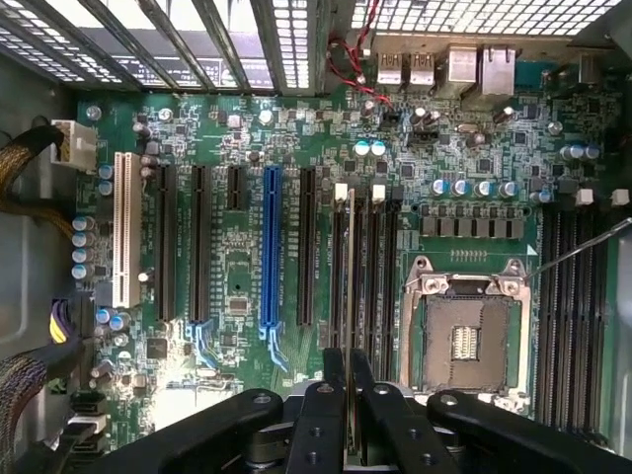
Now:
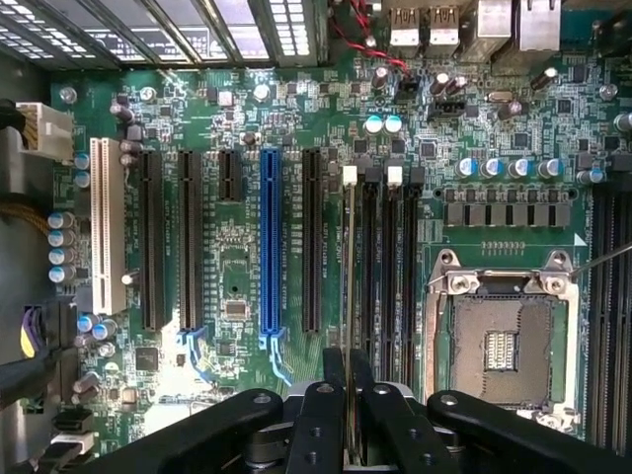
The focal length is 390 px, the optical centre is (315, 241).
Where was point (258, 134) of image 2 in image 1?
[261, 153]
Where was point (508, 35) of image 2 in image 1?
[473, 80]
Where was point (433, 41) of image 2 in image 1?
[412, 81]
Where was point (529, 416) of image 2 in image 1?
[489, 399]
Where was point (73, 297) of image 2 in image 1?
[92, 292]
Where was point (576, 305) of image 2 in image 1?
[528, 305]
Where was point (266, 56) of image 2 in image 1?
[270, 86]
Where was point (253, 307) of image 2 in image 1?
[253, 303]
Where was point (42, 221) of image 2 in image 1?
[66, 224]
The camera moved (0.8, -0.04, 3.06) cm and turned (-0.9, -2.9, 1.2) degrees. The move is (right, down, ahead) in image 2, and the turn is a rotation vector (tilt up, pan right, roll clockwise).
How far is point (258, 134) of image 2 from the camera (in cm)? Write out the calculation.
In image 1: (261, 153)
Lens distortion: small
Corrected for the turn = (261, 153) rotated by (0.9, 2.9, -1.2) degrees = (279, 148)
Disparity in x = 279 − 258 = 21 px
Pixels from centre = 279 − 315 = -36 px
Depth = (focal length × move right − pixels from centre × move ahead) ÷ disparity = (390 × 0.8 − (-36) × 3.06) ÷ 21 = (312 − (-110.16)) ÷ 21 = 422.16 ÷ 21 = 20.1 cm
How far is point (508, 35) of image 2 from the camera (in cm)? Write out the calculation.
In image 1: (473, 80)
Lens distortion: small
Corrected for the turn = (473, 80) rotated by (0.9, 2.9, -1.2) degrees = (494, 66)
Disparity in y = 66 − 35 = 31 px
Pixels from centre = 66 − 241 = -175 px
Depth = (focal length × move down − pixels from centre × move ahead) ÷ disparity = (390 × (-0.04) − (-175) × 3.06) ÷ 31 = (-15.6 − (-535.5)) ÷ 31 = 519.9 ÷ 31 = 16.8 cm
